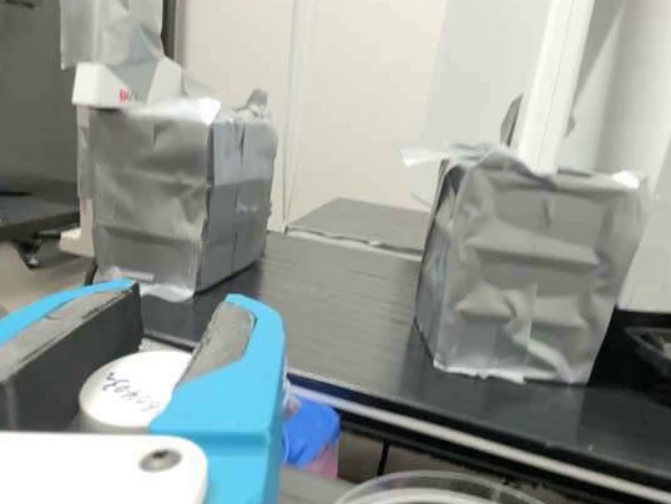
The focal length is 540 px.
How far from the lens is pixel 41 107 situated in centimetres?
105.9

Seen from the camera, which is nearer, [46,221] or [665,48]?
[665,48]

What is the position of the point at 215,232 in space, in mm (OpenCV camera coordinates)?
(-80, -13, 363)

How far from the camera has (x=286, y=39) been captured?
114.3 centimetres

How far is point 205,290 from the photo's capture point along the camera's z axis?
0.376 meters

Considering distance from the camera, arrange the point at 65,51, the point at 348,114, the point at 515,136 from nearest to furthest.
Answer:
the point at 515,136 < the point at 65,51 < the point at 348,114

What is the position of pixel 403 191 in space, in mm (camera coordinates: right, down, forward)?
(140, -125, 1120)

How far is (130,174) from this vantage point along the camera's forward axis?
0.355m

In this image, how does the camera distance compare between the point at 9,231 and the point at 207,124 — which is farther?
the point at 9,231

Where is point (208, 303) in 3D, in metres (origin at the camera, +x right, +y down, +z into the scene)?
(-0.083, 0.034, 0.355)

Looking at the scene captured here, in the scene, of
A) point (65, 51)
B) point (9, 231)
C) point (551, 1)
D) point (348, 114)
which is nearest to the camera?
point (551, 1)

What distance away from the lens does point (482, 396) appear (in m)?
0.279

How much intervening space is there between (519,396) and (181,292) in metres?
0.217

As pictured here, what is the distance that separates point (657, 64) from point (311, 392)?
255 mm

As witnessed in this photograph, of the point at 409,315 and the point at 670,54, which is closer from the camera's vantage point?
the point at 670,54

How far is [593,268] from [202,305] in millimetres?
232

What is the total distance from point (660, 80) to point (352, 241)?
12.89 inches

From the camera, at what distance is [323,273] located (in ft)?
1.453

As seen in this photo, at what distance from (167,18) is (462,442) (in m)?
1.181

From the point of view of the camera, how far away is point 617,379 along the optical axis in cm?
31.5

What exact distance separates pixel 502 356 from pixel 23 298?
13.70 inches

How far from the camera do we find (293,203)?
3.944ft

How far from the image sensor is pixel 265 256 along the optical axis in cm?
46.8
